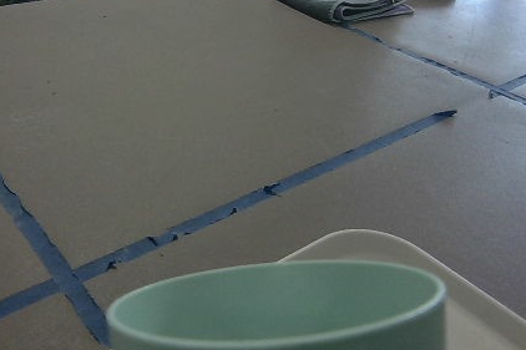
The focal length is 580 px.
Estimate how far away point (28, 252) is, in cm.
29.0
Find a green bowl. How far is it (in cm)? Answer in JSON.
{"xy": [224, 348], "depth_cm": 12.3}
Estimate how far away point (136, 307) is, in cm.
16.2
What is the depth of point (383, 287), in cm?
17.5
